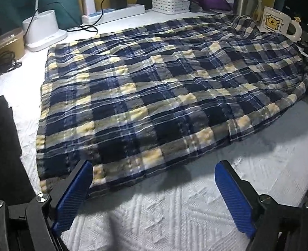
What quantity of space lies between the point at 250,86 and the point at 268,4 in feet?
2.57

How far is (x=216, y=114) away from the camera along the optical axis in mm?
155

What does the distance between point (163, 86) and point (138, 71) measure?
0.05 m

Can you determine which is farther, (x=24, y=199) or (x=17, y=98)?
(x=17, y=98)

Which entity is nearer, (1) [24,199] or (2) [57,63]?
(1) [24,199]

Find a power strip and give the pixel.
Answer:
(113,13)

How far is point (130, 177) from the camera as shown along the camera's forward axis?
134mm

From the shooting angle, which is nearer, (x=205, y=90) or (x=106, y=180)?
(x=106, y=180)

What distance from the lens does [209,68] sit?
21.5 cm

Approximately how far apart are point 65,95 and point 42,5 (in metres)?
0.35

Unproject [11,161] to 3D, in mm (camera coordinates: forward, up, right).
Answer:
(132, -40, -146)

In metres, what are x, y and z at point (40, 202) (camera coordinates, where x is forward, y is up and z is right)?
(0.064, -0.037, -0.054)

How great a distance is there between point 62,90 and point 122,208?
145 millimetres

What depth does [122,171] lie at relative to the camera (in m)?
0.13

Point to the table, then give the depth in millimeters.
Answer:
[161,235], 112 millimeters

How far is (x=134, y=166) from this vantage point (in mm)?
136

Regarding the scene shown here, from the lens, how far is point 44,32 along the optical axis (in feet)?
1.06

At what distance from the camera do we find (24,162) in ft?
0.46

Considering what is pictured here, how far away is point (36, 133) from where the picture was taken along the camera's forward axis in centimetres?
16.6
